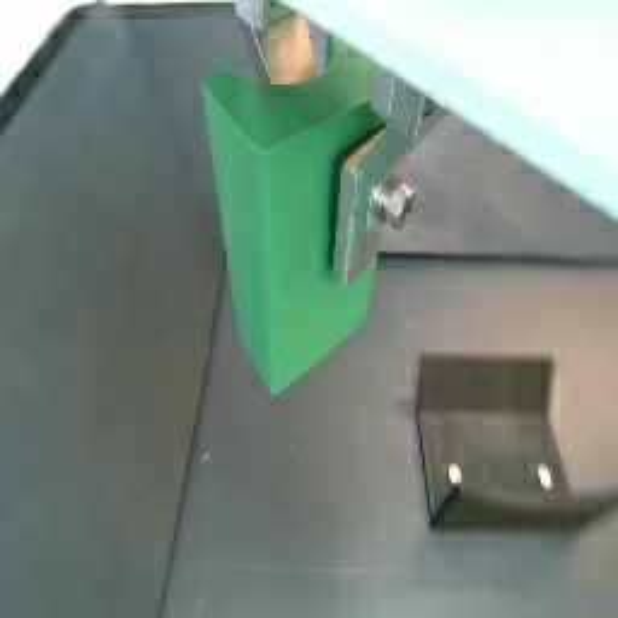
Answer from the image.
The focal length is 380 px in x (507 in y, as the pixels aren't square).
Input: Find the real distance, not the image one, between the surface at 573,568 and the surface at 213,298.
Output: approx. 36.5 cm
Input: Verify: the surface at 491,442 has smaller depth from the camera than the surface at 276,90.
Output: no
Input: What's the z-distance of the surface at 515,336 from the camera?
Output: approx. 39.2 cm
